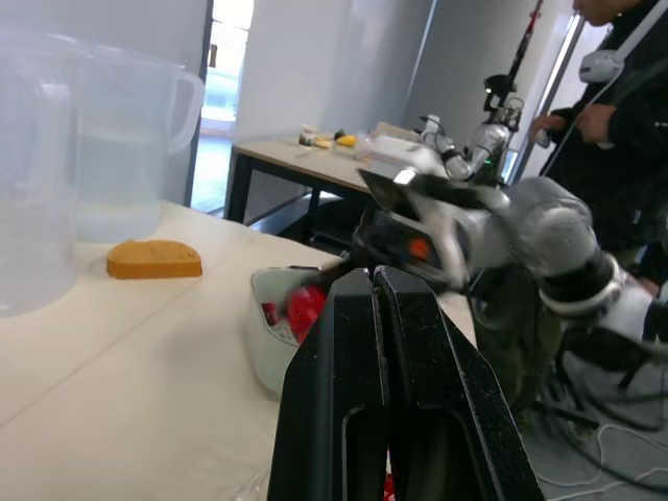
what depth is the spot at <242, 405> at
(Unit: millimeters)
~373mm.
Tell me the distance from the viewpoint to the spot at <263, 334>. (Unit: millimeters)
~371mm.
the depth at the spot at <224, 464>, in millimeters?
~314mm.
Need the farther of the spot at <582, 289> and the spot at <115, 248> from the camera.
The spot at <115, 248>.
